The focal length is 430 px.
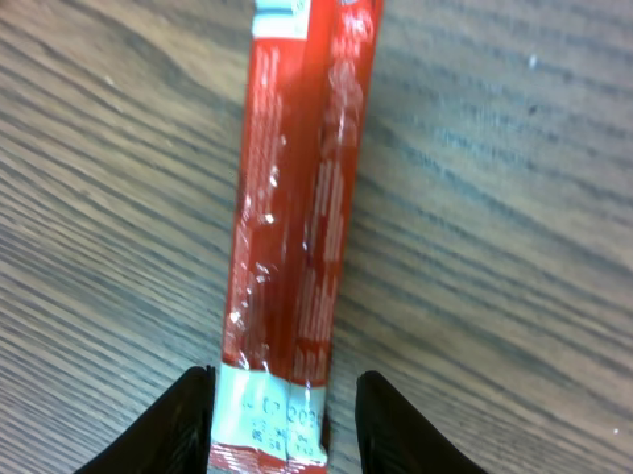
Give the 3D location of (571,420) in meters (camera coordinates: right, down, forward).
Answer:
(0.067, 0.048, 0.116)

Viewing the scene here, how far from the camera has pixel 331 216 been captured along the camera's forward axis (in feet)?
0.34

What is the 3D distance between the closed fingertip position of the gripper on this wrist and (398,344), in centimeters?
3.6

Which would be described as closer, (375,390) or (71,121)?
(375,390)

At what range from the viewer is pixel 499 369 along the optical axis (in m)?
0.12

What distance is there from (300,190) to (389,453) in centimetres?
5.7

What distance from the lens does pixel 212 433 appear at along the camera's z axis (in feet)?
0.32

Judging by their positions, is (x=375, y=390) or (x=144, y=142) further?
(x=144, y=142)

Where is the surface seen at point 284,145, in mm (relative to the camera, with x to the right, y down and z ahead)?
(-7, -21, 97)

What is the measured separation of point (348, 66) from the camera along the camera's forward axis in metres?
0.10

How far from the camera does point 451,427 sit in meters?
0.12

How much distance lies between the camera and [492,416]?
11.7 centimetres

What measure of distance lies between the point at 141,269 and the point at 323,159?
6.0 cm

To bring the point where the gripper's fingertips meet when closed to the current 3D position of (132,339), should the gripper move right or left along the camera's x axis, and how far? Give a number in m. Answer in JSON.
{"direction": "left", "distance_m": 0.047}

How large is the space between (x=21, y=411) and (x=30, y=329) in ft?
0.09

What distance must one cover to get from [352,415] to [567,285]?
0.07 metres

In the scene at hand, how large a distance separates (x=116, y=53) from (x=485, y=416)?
139 mm

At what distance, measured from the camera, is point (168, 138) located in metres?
0.11

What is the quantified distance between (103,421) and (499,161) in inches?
5.26

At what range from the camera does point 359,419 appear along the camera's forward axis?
9.4 cm

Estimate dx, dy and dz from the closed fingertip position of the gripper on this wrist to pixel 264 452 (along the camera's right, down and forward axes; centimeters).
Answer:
(-0.6, 1.6, 0.4)

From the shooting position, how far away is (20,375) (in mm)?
124

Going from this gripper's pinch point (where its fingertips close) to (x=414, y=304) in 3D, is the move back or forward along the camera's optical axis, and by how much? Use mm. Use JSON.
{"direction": "forward", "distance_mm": 20}

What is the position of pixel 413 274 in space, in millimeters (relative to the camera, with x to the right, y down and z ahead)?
(25, 10, 113)
